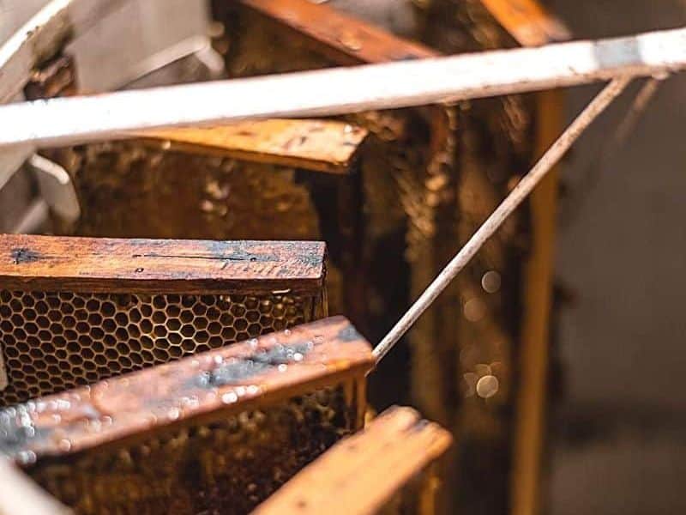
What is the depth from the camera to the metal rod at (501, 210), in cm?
65.4
